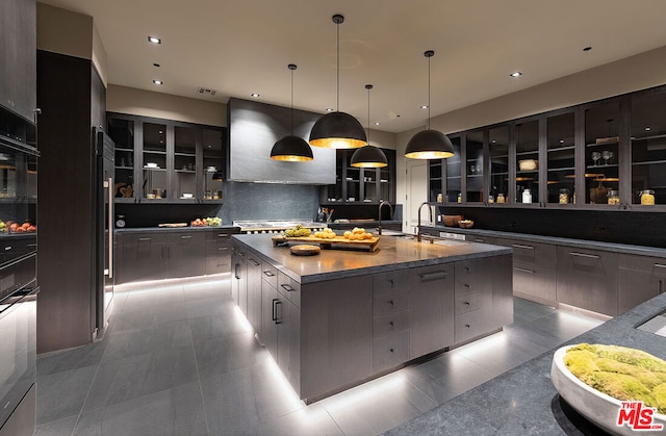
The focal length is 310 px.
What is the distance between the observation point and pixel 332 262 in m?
2.30

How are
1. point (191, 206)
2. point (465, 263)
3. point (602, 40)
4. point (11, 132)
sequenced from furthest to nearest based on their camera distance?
point (191, 206), point (602, 40), point (465, 263), point (11, 132)

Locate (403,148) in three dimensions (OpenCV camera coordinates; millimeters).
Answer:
(1662, -1649, 7336)

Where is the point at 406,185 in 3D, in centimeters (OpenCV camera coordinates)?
(174, -76, 734)

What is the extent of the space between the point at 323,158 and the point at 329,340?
4.50 metres

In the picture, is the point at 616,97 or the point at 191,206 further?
the point at 191,206

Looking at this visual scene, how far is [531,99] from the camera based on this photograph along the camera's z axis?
4523mm

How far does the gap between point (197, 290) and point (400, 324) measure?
3.45 meters

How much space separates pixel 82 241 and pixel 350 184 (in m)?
4.94

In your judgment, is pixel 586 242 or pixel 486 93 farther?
pixel 486 93

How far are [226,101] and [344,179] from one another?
9.06 ft

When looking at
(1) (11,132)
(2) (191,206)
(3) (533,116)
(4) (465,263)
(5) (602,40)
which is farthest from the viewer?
(2) (191,206)

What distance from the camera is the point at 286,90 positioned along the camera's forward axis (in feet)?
15.8

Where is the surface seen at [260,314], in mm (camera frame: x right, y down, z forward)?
(-633, 847, 2713)

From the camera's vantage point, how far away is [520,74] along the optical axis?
162 inches

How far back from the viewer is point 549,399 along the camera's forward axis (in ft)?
2.31

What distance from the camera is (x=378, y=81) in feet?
14.6

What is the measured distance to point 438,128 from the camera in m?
6.05

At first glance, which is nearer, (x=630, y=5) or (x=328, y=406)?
(x=328, y=406)

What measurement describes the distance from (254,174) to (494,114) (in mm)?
4090

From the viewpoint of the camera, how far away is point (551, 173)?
168 inches

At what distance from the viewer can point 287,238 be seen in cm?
306

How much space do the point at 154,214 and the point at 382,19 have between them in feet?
15.1
